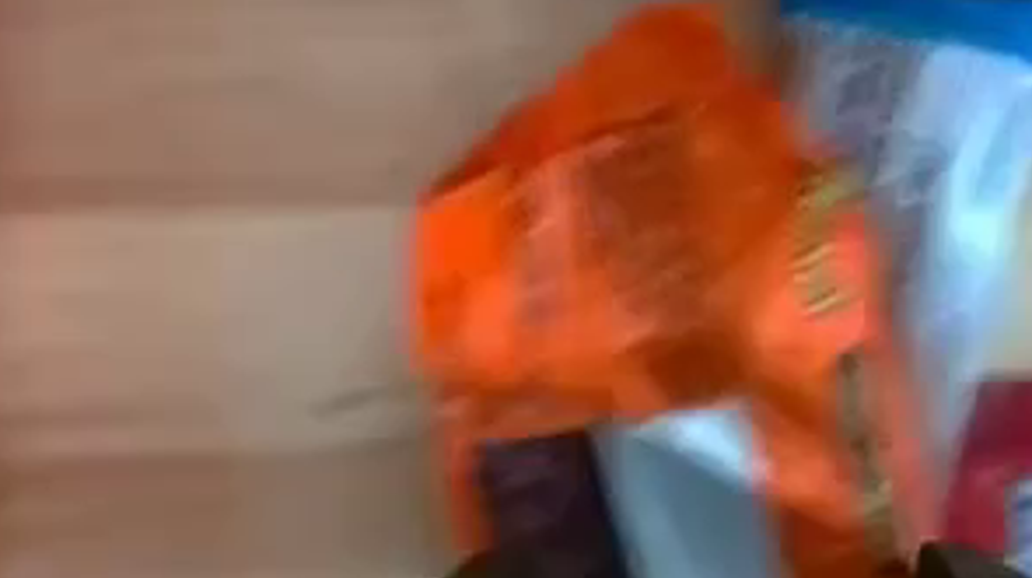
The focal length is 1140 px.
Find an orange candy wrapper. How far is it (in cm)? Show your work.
Location: (662, 362)
Opposite edges: (452, 481), (905, 375)
Apparent span = sqrt((905 - 452)^2 + (481 - 375)^2) = 465 px
Real span ≈ 4.8 cm
Depth = focal length * real span / apparent span = 1140 * 4.8 / 465 = 11.8 cm
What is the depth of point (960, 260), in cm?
12.7
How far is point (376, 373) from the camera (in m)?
0.139
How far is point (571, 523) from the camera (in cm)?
11.7
